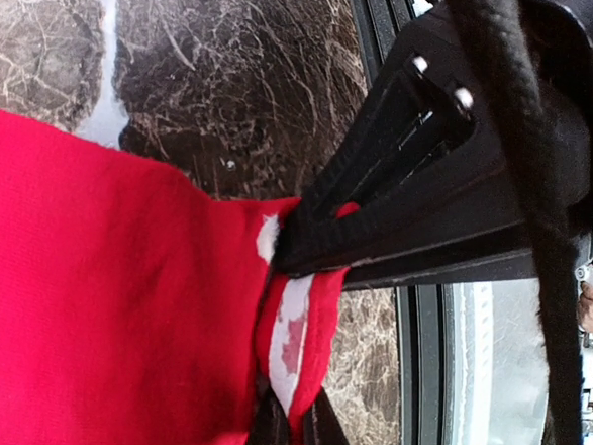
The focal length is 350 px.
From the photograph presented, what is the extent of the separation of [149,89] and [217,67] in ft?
0.081

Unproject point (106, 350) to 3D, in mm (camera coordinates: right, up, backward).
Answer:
(-39, -27, -61)

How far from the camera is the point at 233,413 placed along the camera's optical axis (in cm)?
8.1

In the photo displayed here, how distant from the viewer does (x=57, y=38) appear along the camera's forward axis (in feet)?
0.214

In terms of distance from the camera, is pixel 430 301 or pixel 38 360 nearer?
pixel 38 360

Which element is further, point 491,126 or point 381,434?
point 381,434

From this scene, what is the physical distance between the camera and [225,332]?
3.24 inches

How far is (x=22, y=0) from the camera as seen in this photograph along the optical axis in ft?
0.190

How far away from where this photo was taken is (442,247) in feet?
0.223

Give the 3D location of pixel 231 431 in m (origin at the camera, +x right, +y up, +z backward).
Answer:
(-0.017, -0.056, -0.080)

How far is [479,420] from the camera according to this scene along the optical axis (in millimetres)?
202

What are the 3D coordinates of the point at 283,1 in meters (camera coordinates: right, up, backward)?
(-0.005, 0.089, -0.121)

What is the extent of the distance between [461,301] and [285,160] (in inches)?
5.41

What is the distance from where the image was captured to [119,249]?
0.219 ft

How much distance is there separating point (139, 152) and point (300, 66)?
0.072m

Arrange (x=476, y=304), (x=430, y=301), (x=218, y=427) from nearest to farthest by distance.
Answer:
1. (x=218, y=427)
2. (x=430, y=301)
3. (x=476, y=304)

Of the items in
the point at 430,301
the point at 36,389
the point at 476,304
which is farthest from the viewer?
the point at 476,304

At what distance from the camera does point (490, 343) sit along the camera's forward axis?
215 mm

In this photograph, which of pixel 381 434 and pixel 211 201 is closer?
pixel 211 201

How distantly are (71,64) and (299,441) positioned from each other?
0.356 feet

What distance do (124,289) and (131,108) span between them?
4.6cm

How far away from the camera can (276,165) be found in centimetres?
10.9

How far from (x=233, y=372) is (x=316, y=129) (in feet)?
0.283
